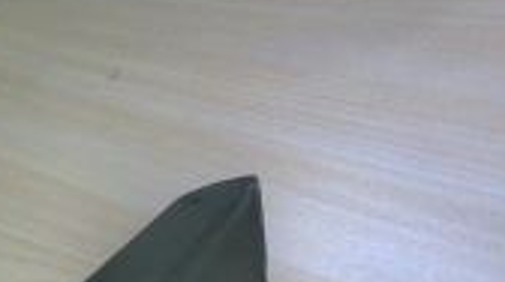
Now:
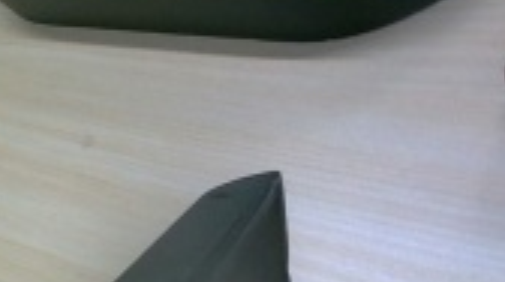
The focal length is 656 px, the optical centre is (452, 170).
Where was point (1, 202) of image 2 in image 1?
[24, 133]
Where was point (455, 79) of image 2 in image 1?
[502, 13]
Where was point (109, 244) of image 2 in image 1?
[132, 176]
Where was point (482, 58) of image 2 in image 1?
out of view
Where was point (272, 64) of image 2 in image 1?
out of view
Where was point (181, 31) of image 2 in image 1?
out of view
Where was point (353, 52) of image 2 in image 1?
out of view
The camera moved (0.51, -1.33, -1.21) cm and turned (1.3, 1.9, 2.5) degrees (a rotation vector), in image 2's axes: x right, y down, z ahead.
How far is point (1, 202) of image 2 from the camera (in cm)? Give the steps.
Match in image 1: (24, 133)
Lens distortion: too large to triangulate
Estimated depth ≈ 24.2 cm
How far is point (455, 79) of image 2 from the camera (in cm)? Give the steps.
Match in image 1: (502, 13)
Lens distortion: small
Corrected for the turn = (502, 13) rotated by (-1.3, -1.9, -2.5) degrees = (473, 27)
Shift in y = 27 - 79 = -52 px
Pixels from centre = 27 - 170 = -143 px
Depth = (focal length * move down - pixels from centre * move ahead) / shift = (656 * (-1.33) - (-143) * (-1.21)) / (-52) = (-872.48 - 173.03) / (-52) = -1045.51 / (-52) = 20.1 cm
